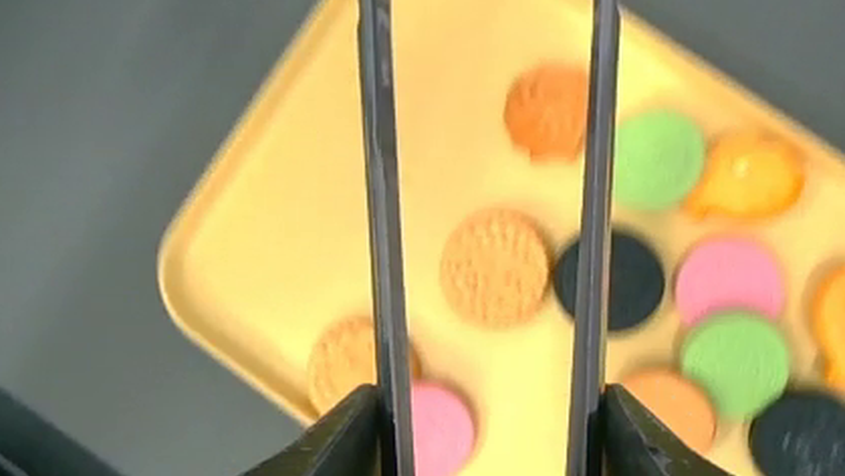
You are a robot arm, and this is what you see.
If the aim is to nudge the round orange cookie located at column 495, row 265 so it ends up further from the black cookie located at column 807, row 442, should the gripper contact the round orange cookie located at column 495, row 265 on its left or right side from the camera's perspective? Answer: right
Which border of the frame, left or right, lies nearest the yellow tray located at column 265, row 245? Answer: left
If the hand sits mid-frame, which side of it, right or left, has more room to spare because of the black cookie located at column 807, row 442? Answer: left
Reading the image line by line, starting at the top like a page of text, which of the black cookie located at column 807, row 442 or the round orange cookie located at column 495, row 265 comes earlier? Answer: the round orange cookie
